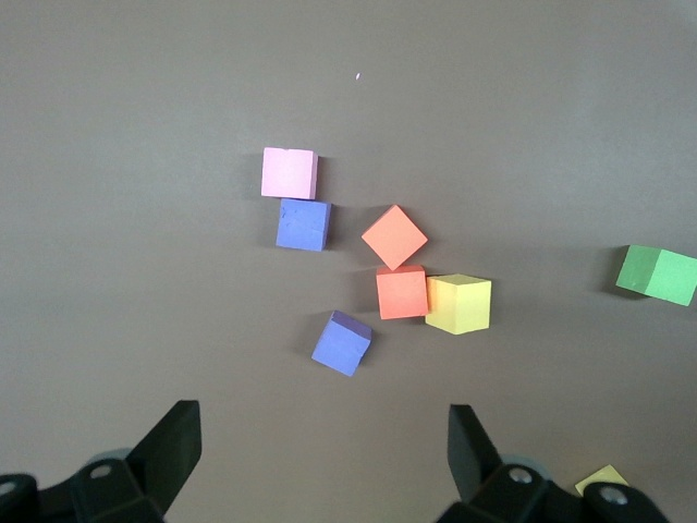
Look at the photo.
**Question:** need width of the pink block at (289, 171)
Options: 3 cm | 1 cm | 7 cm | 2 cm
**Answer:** 7 cm

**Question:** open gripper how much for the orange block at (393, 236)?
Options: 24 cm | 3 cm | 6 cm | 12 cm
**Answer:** 6 cm

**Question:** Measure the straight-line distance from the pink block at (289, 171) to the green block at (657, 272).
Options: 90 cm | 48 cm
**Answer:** 48 cm

